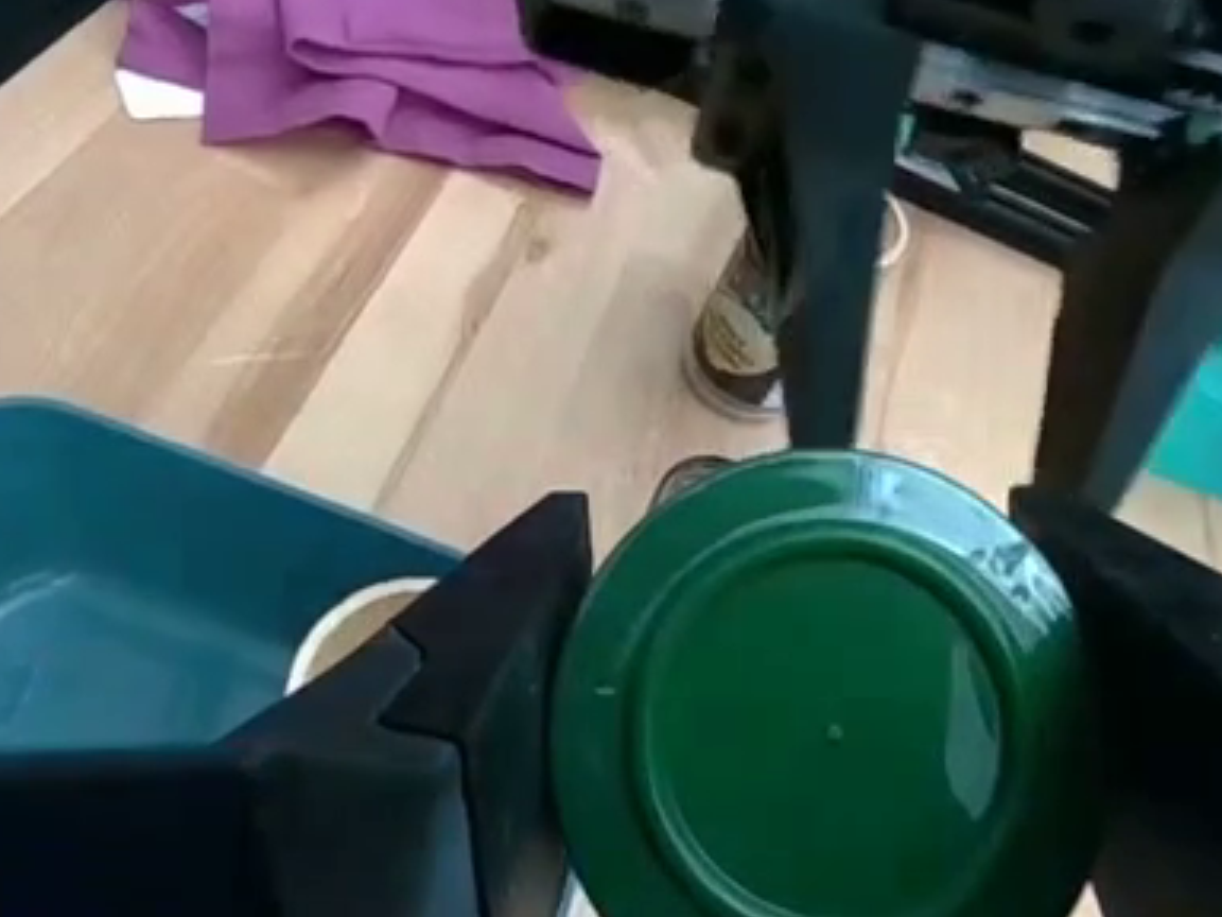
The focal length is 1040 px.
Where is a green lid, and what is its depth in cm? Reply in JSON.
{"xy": [822, 746], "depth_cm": 8.1}
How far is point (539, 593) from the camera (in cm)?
8.2
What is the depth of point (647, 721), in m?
0.080
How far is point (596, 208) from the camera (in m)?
0.518
